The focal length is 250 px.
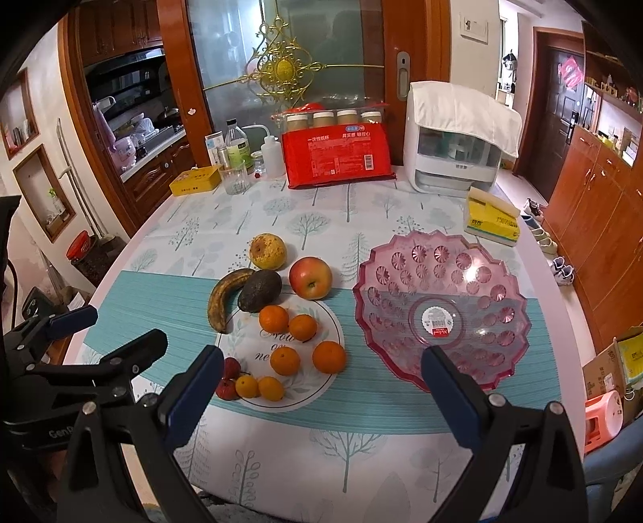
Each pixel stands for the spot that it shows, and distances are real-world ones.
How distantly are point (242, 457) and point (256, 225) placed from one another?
473 mm

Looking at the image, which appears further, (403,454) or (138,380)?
(138,380)

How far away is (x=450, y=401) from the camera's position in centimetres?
8.0

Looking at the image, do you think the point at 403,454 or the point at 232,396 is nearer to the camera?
the point at 403,454

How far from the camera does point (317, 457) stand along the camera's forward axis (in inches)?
9.80

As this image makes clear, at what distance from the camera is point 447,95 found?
389 millimetres

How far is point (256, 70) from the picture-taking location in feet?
1.805

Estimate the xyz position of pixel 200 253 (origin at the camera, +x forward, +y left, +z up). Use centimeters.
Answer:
(50.8, 27.7, 5.4)

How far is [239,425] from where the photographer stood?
10.98 inches

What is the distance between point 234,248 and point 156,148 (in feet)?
4.984

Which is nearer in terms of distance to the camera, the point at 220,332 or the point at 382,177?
the point at 220,332

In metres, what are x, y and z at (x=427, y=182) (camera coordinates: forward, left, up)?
(0.573, -0.279, 0.249)

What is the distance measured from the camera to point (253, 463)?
0.799 feet

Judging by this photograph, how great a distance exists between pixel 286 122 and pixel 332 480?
0.733 metres

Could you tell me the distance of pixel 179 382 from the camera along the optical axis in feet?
0.255

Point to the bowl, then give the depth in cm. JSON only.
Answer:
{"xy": [402, 257], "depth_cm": 39.0}

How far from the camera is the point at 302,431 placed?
0.273 m

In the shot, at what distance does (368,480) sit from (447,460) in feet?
0.350
